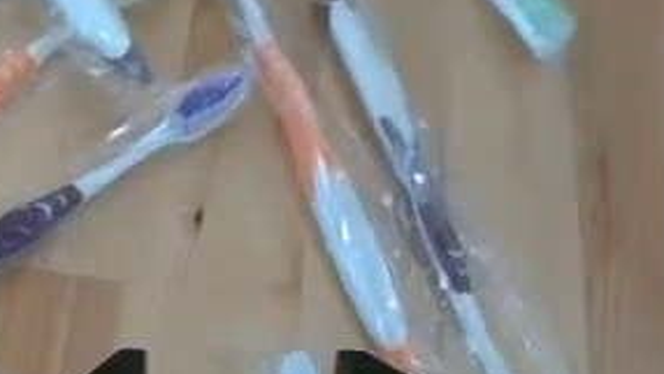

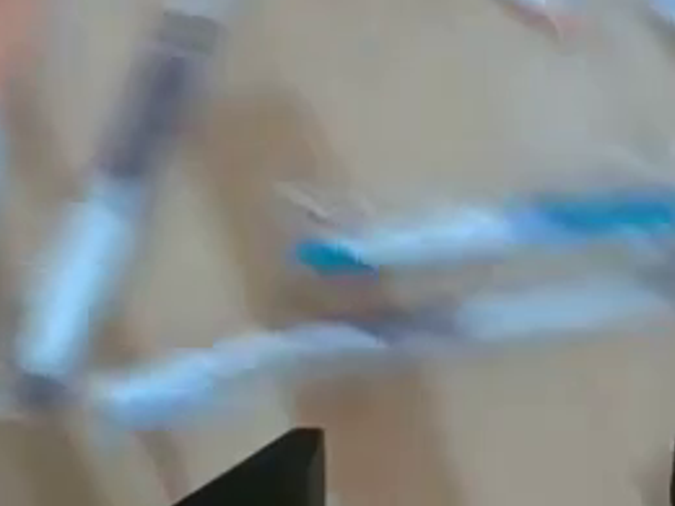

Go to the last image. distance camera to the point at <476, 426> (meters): 0.249
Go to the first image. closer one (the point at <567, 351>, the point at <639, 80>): point at <567, 351>
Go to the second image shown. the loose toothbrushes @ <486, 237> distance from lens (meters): 0.251
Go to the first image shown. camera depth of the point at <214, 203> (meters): 0.233
